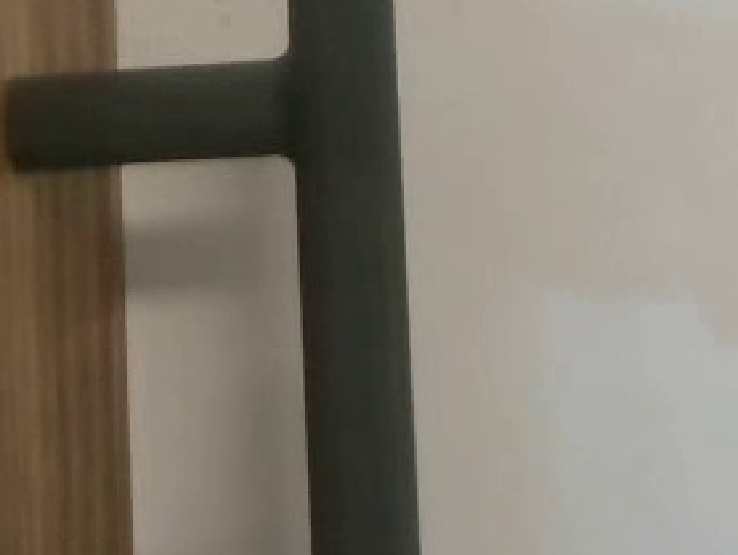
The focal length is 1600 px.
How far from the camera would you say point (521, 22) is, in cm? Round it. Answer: 29
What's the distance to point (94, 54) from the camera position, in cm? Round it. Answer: 28
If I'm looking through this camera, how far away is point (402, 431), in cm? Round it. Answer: 22
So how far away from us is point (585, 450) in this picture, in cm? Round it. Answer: 28
